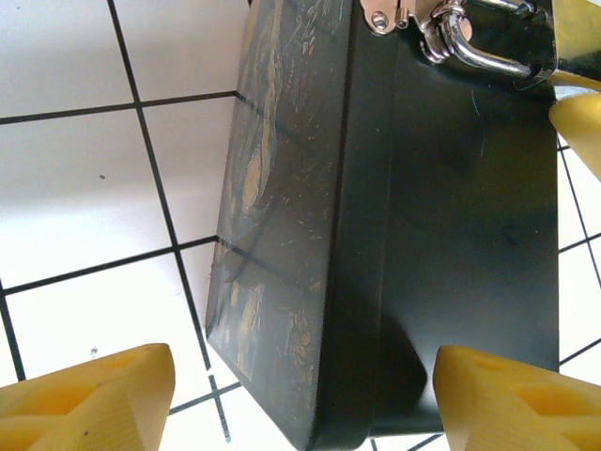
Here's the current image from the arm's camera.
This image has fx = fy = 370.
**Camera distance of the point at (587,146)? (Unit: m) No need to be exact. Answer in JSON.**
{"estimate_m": 0.12}

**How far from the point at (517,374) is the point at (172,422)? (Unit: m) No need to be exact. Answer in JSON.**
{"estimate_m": 0.22}

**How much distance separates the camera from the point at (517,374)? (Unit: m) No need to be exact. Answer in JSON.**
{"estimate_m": 0.07}

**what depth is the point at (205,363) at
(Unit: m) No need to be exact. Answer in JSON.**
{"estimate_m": 0.24}

